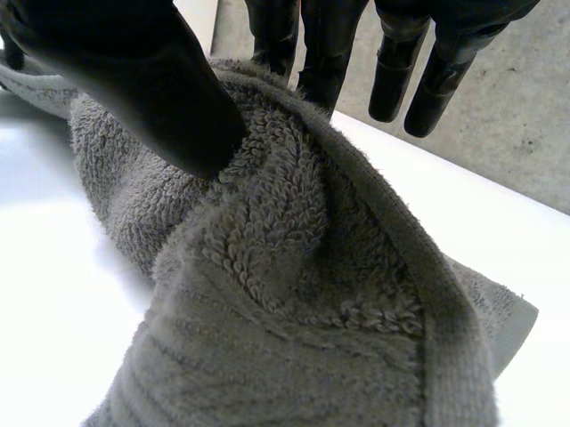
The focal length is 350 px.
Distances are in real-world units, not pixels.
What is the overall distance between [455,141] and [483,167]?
0.064 metres

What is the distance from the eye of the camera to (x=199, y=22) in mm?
882

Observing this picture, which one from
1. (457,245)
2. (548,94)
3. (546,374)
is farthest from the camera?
(548,94)

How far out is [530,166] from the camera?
1.822 ft

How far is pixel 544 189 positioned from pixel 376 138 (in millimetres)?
276

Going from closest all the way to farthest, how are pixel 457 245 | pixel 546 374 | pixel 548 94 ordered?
1. pixel 546 374
2. pixel 457 245
3. pixel 548 94

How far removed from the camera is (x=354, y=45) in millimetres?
697

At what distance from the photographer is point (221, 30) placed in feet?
3.032

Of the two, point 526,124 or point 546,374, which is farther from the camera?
point 526,124

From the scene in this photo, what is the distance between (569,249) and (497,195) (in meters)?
0.128

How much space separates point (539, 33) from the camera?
0.513 metres

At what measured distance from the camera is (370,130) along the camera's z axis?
67.4 centimetres

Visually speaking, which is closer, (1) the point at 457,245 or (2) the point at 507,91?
(1) the point at 457,245

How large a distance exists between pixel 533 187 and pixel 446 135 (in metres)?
0.161

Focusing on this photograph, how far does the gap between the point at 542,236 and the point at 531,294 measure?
0.150m

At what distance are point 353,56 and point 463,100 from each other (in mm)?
234

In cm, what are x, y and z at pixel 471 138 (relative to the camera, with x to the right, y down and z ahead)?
(32.7, -12.5, 60.1)

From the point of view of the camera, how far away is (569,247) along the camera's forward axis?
435mm

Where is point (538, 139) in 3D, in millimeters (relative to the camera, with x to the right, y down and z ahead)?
(399, -111, 541)

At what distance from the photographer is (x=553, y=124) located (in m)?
0.525

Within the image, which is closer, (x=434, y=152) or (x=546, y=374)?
(x=546, y=374)

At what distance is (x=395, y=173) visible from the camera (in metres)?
0.496

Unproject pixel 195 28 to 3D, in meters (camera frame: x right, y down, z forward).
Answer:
(-0.219, -0.460, 0.882)
